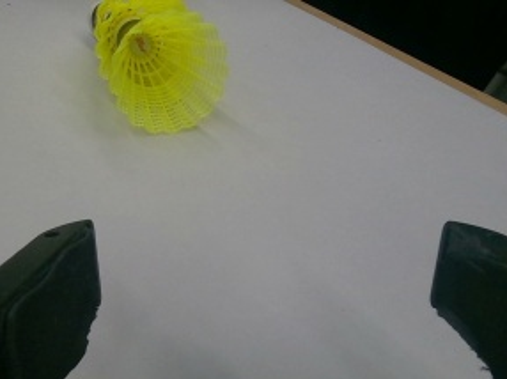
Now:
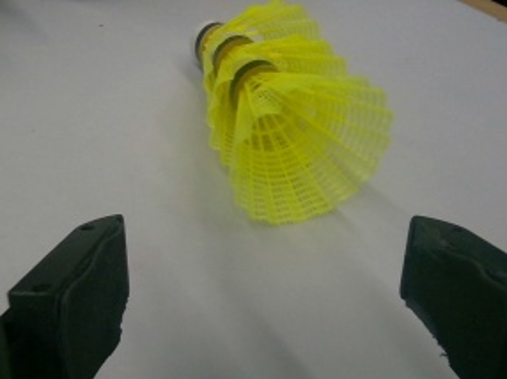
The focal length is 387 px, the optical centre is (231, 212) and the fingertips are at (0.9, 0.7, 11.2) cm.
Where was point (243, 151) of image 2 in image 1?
[126, 80]
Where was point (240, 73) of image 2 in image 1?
[123, 31]
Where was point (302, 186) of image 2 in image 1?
[173, 111]
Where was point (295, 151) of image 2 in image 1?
[168, 86]
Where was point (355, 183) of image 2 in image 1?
[210, 105]
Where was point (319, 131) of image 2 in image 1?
[185, 72]
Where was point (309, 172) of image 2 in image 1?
[178, 101]
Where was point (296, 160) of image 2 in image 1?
[170, 93]
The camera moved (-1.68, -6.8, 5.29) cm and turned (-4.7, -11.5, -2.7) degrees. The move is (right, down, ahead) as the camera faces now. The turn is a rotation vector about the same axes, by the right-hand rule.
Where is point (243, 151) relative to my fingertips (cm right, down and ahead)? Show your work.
Match in image 1: (126, 80)
Lens distortion: small
Without the rotation = (126, 80) rotated by (4.7, 11.5, 2.7) degrees = (211, 45)
Disparity in y = 45 − 151 = -106 px
Pixels from centre = 45 − 212 = -167 px
Depth = (focal length × move down − pixels from centre × move ahead) ÷ disparity = (387 × (-6.8) − (-167) × 5.29) ÷ (-106) = (-2631.6 − (-883.43)) ÷ (-106) = -1748.17 ÷ (-106) = 16.5 cm
Right of the camera = (x − centre x) × depth ÷ focal length = (243 − 231) × 16.5 ÷ 387 = 0.5 cm
Down from the camera = (y − centre y) × depth ÷ focal length = (151 − 212) × 16.5 ÷ 387 = -2.6 cm
Offset = (right, down, depth) − fingertips = (0.5, -2.6, 16.5) − (0.9, 0.7, 11.2) = (-0.4, -3.3, 5.3) cm
Between the fingers? no
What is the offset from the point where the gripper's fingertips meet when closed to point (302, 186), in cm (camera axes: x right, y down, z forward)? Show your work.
Match in image 1: (173, 111)
Lens distortion: small
Without the rotation = (173, 111) rotated by (4.7, 11.5, 2.7) degrees = (256, 76)
Disparity in y = 76 − 186 = -110 px
Pixels from centre = 76 − 212 = -136 px
Depth = (focal length × move down − pixels from centre × move ahead) ÷ disparity = (387 × (-6.8) − (-136) × 5.29) ÷ (-110) = (-2631.6 − (-719.44)) ÷ (-110) = -1912.16 ÷ (-110) = 17.4 cm
Right of the camera = (x − centre x) × depth ÷ focal length = (302 − 231) × 17.4 ÷ 387 = 3.2 cm
Down from the camera = (y − centre y) × depth ÷ focal length = (186 − 212) × 17.4 ÷ 387 = -1.2 cm
Offset = (right, down, depth) − fingertips = (3.2, -1.2, 17.4) − (0.9, 0.7, 11.2) = (2.3, -1.9, 6.2) cm
Between the fingers? no
